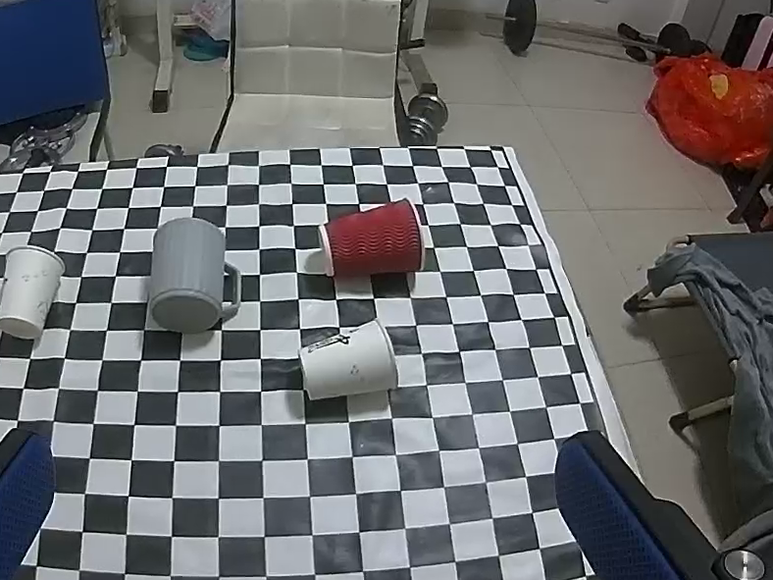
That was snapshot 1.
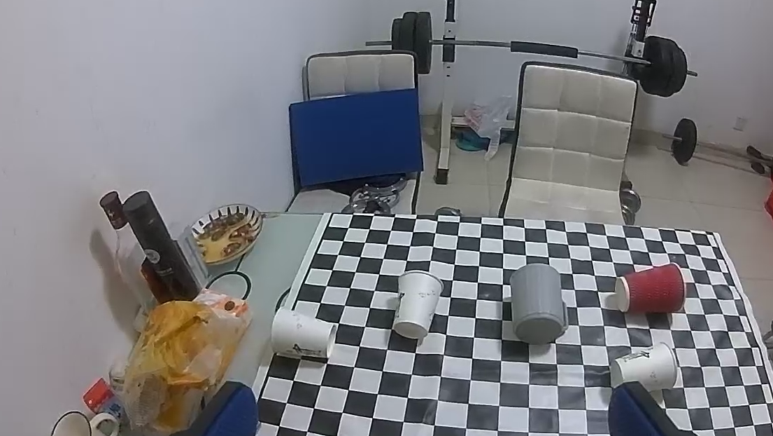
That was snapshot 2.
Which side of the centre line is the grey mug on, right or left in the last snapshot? right
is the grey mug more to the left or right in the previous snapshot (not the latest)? left
